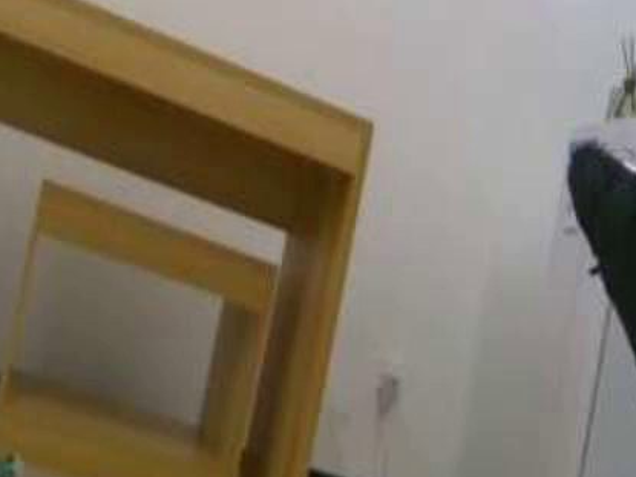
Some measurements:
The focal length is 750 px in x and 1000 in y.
The spot at pixel (x=6, y=319) is how far from the camera, in feet?
Answer: 6.4 ft
How far away from the viewer does the spot at pixel (x=503, y=190) sit, in feet?
Answer: 8.3 ft
From where the camera stands, is the spot at pixel (x=524, y=269) or the spot at pixel (x=590, y=304) closer?
Answer: The spot at pixel (x=590, y=304)
Which of the spot at pixel (x=43, y=226) and the spot at pixel (x=452, y=289) is at the greater distance from the camera?
Answer: The spot at pixel (x=452, y=289)
